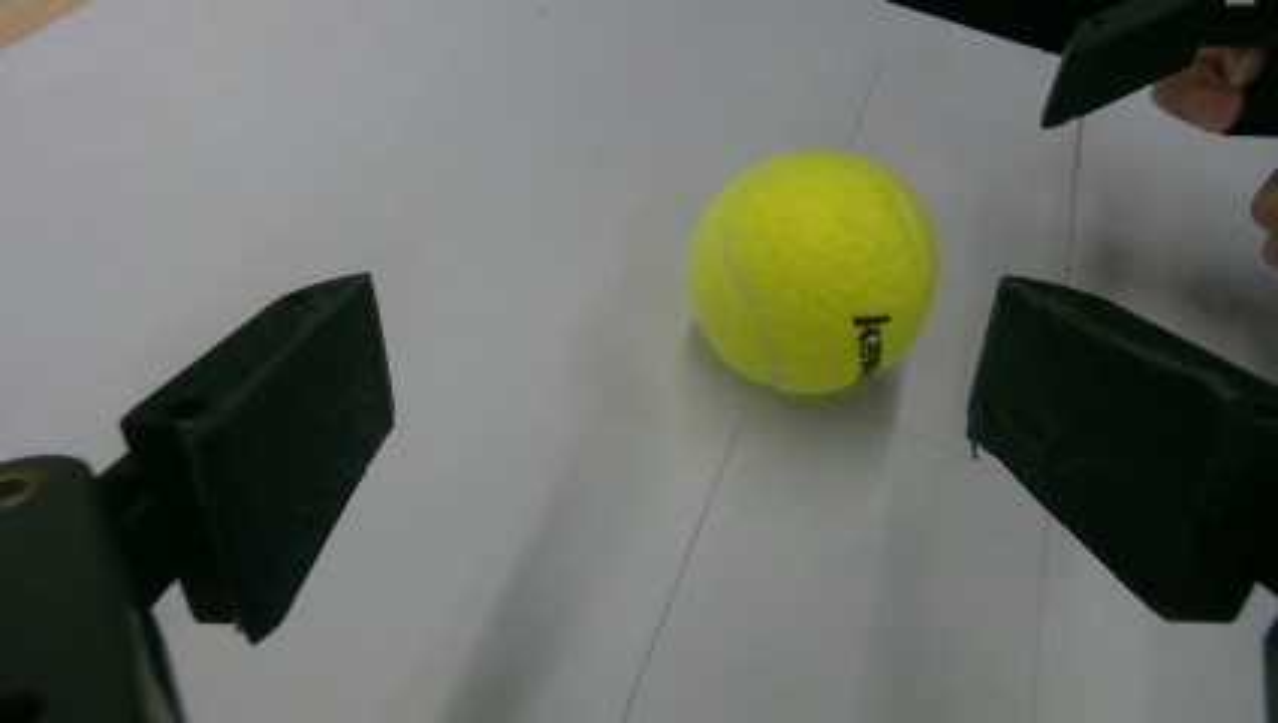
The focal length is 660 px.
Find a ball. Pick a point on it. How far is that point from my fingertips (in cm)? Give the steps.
Where the fingertips would meet: at (667, 333), depth ≈ 10.8 cm
Ball: at (815, 272), depth ≈ 15.3 cm
Ahead = object depth - fingertip depth = 15.3 - 10.8 = 4.5 cm
Right of the fingertips ≈ 3.7 cm
Down from the fingertips ≈ -1.6 cm
Total distance = √(ahead² + right² + down²) = √(4.5² + 3.7² + (-1.6)²) = 6.0 cm
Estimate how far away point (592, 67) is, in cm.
28.1
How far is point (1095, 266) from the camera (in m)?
0.250
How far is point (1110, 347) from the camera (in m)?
0.062
